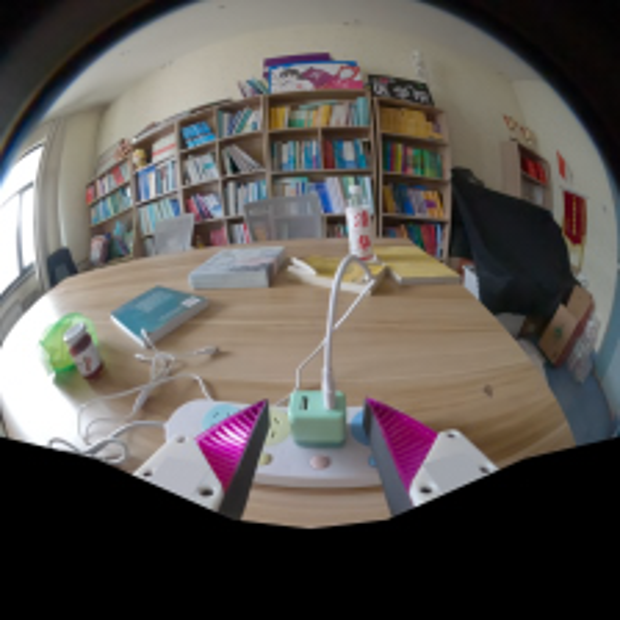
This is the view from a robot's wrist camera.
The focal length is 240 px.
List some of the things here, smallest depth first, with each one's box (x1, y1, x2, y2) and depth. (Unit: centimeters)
- white power strip: [410, 429, 498, 507]; 7.0 cm
- white power strip: [133, 435, 224, 512]; 7.0 cm
- green usb charger: [288, 390, 346, 448]; 15.6 cm
- white power strip: [166, 399, 382, 487]; 16.0 cm
- white charging cable: [47, 332, 219, 465]; 30.4 cm
- teal book: [111, 285, 208, 346]; 42.3 cm
- gray thick book: [188, 246, 285, 288]; 53.5 cm
- yellow book: [285, 255, 388, 293]; 54.4 cm
- yellow book: [374, 246, 459, 285]; 57.4 cm
- gray chair: [244, 194, 327, 241]; 134.6 cm
- wooden bookshelf: [374, 97, 451, 263]; 136.9 cm
- yellow book: [318, 105, 332, 127]; 138.0 cm
- wooden bookshelf: [122, 89, 379, 260]; 156.0 cm
- gray chair: [155, 213, 194, 255]; 172.3 cm

